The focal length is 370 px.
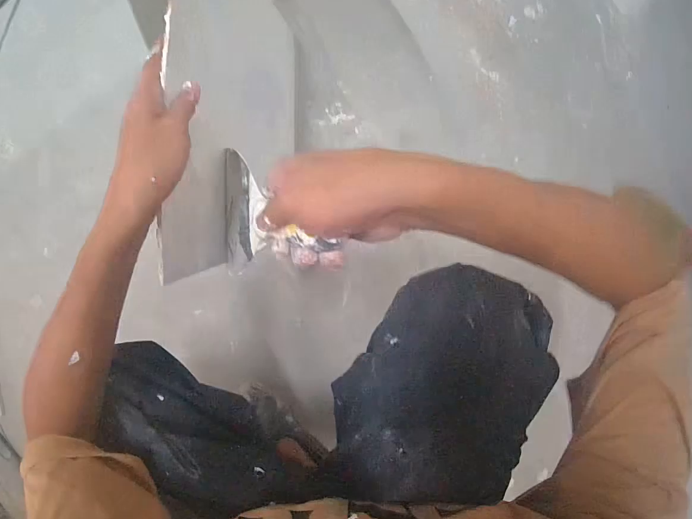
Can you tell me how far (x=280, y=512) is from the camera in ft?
0.918

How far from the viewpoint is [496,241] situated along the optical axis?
0.778 feet

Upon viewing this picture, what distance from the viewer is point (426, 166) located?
0.203 metres

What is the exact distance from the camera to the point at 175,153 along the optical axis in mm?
247

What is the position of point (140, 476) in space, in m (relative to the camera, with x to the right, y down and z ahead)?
(-0.203, 0.230, 0.289)

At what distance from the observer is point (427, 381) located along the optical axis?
24.0cm

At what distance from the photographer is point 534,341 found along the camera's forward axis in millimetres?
265

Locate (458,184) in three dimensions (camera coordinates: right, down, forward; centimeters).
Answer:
(6.7, -4.4, 20.6)

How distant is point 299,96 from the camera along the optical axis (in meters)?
0.656

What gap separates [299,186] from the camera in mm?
226

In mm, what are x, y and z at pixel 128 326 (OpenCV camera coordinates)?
(-493, 155, 725)

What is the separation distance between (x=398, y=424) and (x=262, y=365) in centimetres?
54.1

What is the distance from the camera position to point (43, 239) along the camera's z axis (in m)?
0.650
